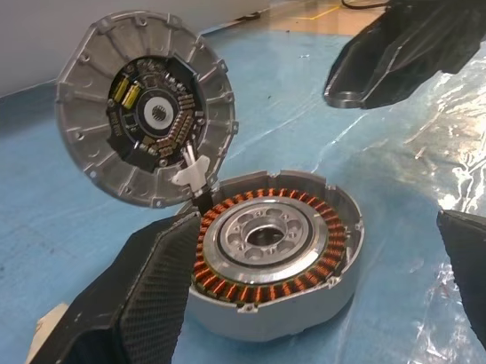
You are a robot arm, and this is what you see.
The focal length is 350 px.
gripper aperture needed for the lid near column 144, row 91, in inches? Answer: 3.3 in
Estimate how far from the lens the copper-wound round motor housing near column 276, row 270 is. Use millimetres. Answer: 148 mm
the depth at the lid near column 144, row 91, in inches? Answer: 6.4 in
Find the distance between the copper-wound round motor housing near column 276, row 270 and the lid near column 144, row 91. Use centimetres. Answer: 10.2 cm
